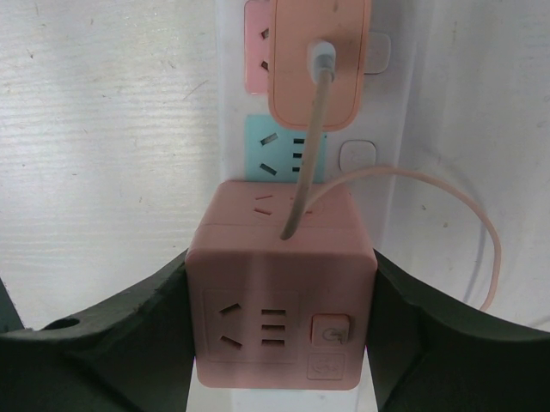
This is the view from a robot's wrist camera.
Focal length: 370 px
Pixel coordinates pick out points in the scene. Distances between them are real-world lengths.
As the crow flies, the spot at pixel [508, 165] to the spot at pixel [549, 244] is 2.2 inches.
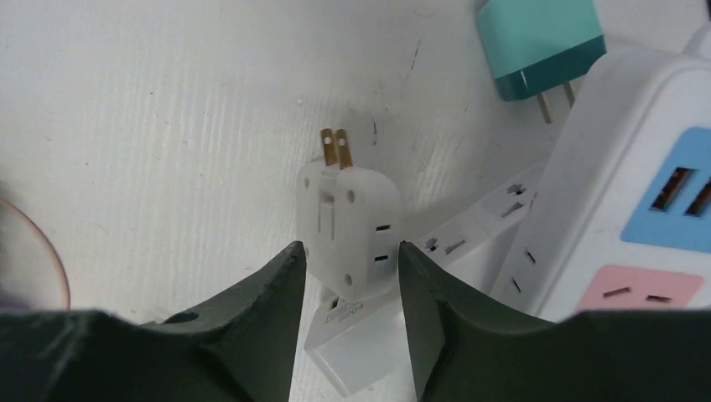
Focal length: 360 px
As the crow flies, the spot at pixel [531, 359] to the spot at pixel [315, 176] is 4.9 inches.
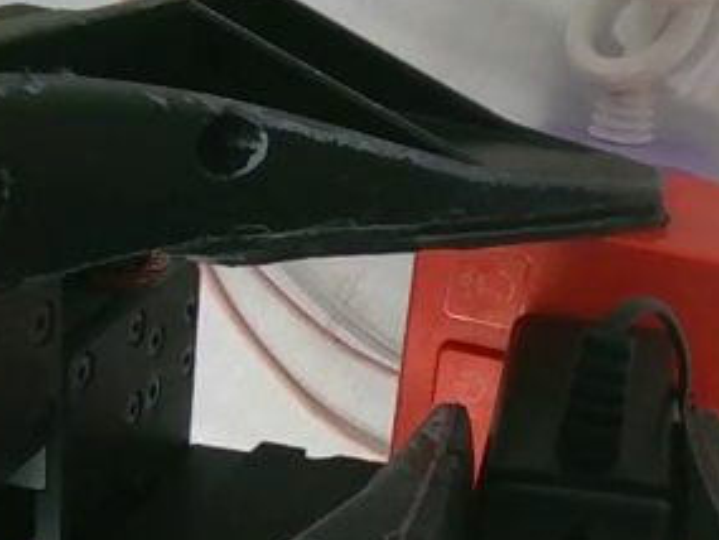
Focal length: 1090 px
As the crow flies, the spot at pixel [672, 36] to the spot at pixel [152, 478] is 5.9 inches.
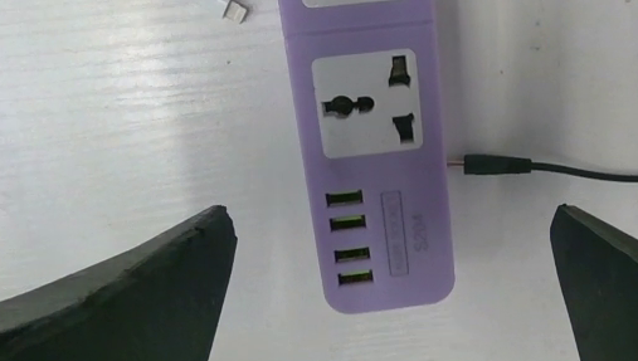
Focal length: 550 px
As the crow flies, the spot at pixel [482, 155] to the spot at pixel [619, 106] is 2.3 inches.
